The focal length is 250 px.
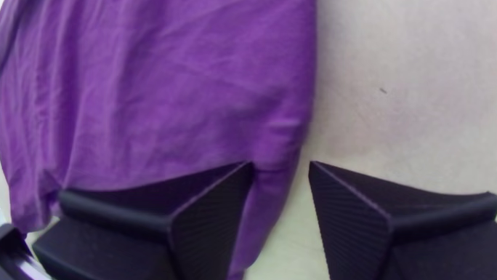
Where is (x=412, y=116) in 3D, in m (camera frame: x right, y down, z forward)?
(0.079, -0.009, 0.102)

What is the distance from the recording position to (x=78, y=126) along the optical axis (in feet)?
0.504

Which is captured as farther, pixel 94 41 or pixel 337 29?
pixel 94 41

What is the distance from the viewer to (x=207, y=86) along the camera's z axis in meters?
0.117

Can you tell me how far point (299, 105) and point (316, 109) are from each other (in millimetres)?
12

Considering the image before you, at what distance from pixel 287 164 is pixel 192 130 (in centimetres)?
5.1

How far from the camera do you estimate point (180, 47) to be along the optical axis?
117 millimetres

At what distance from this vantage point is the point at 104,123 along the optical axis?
144 millimetres

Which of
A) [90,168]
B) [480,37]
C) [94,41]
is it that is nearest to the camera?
[480,37]

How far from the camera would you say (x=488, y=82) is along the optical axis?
0.083m

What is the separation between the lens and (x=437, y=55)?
90 mm

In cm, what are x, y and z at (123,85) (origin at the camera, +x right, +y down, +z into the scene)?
(-7.4, -2.9, 13.1)

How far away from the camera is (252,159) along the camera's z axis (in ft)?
0.395

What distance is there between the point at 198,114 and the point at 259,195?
5.0cm

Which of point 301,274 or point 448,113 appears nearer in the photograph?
point 448,113

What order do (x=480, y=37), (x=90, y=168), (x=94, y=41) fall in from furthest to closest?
(x=90, y=168) > (x=94, y=41) > (x=480, y=37)

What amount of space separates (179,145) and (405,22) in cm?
13.2

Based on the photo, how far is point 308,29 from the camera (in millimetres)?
97

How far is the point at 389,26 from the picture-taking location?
0.094 metres

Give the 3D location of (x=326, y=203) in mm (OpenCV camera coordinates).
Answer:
(28, 24, 86)

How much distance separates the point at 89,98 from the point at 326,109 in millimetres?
153

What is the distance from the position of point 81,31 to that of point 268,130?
151 millimetres

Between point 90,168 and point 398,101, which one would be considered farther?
point 90,168
